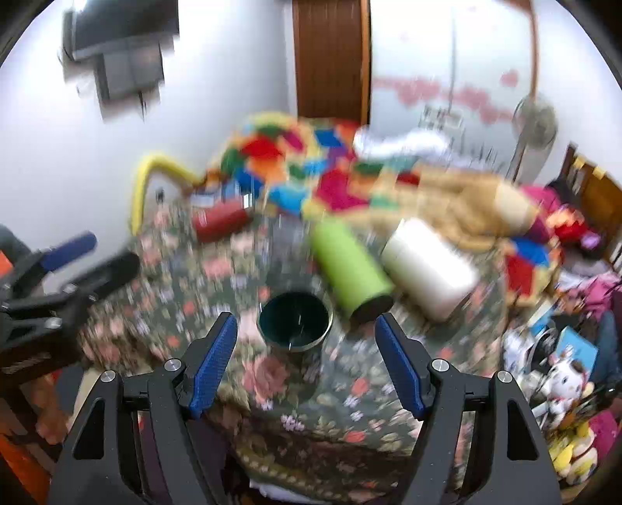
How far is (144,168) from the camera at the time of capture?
1073mm

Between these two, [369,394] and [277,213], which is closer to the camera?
[369,394]

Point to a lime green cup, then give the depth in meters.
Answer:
[350, 267], 0.306 meters

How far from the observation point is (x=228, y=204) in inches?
17.43

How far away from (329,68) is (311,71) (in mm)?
216

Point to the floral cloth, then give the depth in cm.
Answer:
(304, 392), 24.9 cm

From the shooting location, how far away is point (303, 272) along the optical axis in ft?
1.143

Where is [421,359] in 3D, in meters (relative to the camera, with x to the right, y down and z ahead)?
(0.043, 0.037, 0.074)

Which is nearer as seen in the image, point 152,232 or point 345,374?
point 345,374

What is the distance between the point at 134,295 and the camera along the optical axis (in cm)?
41.7

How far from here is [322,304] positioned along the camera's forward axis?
0.234 m

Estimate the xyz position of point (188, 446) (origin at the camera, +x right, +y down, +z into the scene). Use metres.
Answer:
(-0.028, 0.046, 0.039)

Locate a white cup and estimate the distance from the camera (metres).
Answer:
(427, 267), 0.275 metres

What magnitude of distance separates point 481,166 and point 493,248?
14.63 inches

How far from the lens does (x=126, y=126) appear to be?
889mm

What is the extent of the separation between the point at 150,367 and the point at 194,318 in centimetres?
14.5

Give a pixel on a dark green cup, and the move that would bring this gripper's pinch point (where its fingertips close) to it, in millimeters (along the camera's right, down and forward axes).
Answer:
(294, 326), offset (-11, 44, 142)

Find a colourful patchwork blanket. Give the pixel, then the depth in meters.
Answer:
[311,174], 0.842 meters

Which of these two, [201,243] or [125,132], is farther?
[125,132]

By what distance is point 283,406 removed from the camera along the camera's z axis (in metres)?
0.237

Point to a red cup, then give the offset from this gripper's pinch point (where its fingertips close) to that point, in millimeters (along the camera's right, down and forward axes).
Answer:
(219,222), offset (-160, -102, 302)

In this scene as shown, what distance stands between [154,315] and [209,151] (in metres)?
1.629

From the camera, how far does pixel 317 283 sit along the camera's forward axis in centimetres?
36.1
